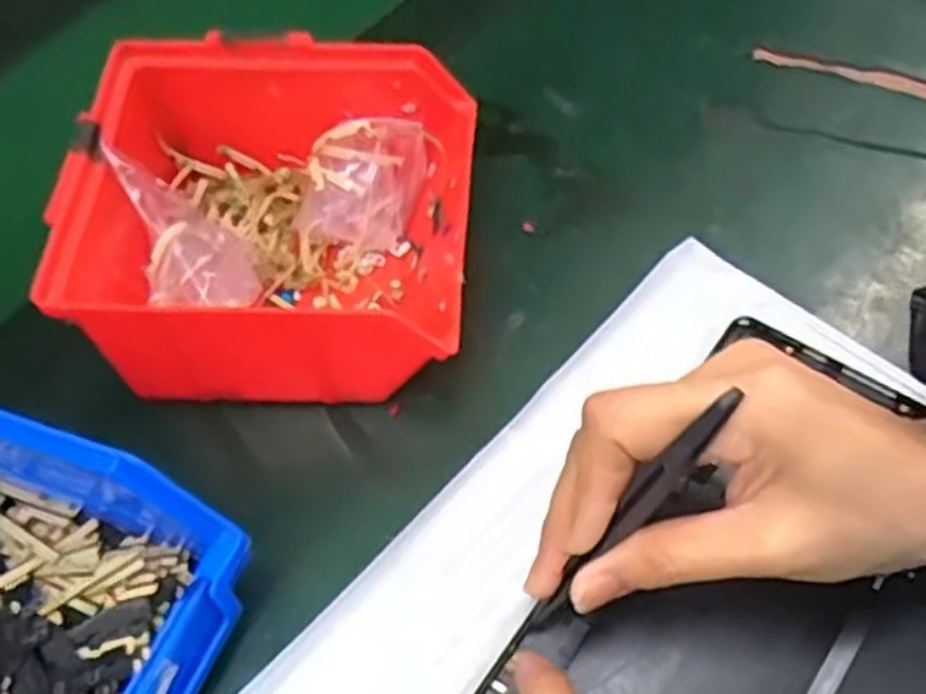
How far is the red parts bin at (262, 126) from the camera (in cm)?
32.8
